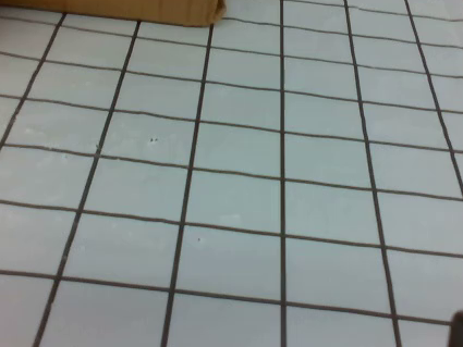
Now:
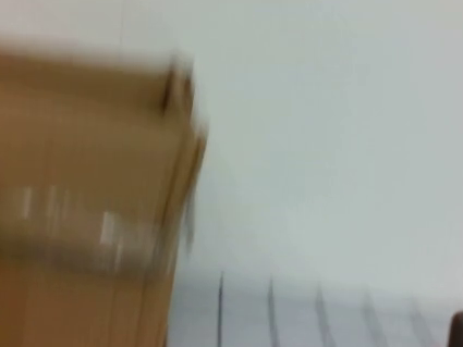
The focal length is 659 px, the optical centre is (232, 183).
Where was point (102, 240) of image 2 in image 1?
out of view
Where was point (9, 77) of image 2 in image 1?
out of view
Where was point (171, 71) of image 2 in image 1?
out of view
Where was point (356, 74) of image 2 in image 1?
out of view
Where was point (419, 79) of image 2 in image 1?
out of view
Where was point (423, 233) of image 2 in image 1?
out of view
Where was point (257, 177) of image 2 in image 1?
out of view
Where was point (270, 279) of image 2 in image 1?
out of view
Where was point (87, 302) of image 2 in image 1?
out of view
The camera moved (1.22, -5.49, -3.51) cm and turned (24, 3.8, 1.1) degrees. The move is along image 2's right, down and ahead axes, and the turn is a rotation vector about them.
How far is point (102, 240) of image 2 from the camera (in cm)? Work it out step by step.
In image 1: out of view, so can't triangulate
Depth ≈ 41.9 cm
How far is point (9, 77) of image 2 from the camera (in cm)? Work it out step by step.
In image 1: out of view, so can't triangulate
Depth ≈ 53.9 cm
